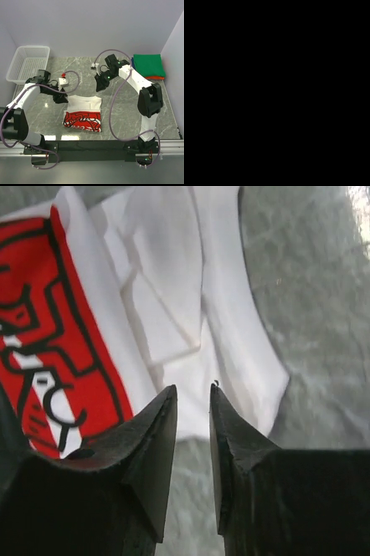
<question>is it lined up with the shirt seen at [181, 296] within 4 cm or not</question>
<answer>no</answer>
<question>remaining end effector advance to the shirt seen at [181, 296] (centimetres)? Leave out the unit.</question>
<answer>13.7</answer>
